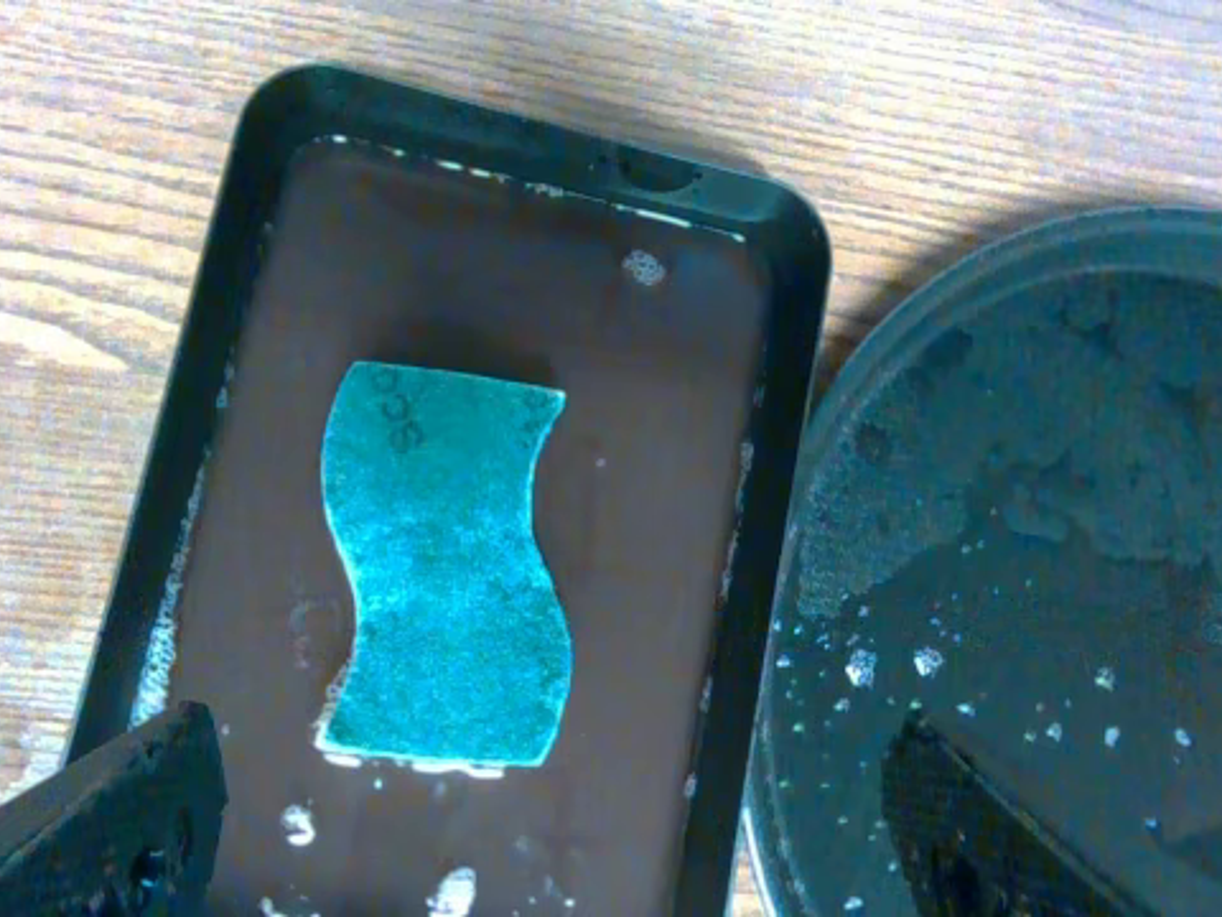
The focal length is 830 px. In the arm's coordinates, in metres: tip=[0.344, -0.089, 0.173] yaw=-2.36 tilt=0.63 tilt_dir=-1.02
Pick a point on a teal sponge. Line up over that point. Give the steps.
Teal sponge: pixel (451, 566)
Where the gripper would land: (473, 651)
Offset right in the picture: about -0.006 m
Offset up in the picture: about 0.025 m
Picture right, in the arm's axes = (cos(yaw), sin(yaw)) = (cos(-2.36), sin(-2.36)) = (-0.710, -0.704)
Picture up, in the arm's axes = (-sin(yaw), cos(yaw)) = (0.704, -0.710)
Move = offset right * picture right + offset up * picture up = -0.006 * (-0.710, -0.704) + 0.025 * (0.704, -0.710) = (0.022, -0.014) m
Goal = tip + move = (0.344, -0.089) + (0.022, -0.014) = (0.366, -0.103) m
Distance to move = sqrt(0.022^2 + (-0.014)^2) = 0.026 m
Lined up before moving (within 0.02 m)? 0.026 >= 0.02, so no
